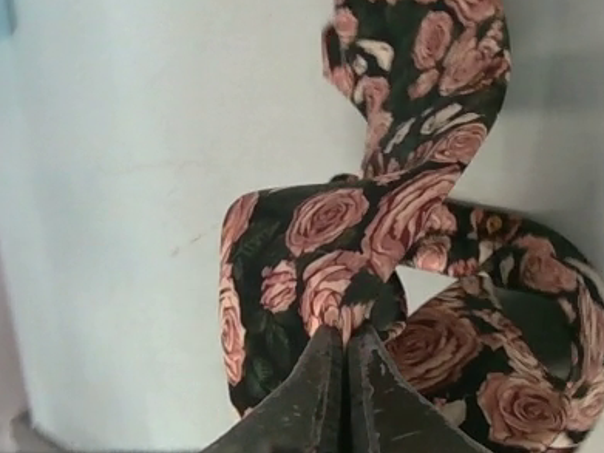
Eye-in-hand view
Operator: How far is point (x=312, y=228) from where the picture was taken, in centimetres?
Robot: Around 16.9 cm
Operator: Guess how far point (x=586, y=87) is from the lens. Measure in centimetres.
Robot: Around 24.3 cm
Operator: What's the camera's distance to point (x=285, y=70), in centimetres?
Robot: Around 35.8 cm
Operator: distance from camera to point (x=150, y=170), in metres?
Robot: Around 0.477 m
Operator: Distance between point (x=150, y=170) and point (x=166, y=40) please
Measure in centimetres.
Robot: Around 9.2 cm
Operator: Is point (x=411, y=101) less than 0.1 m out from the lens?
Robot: No
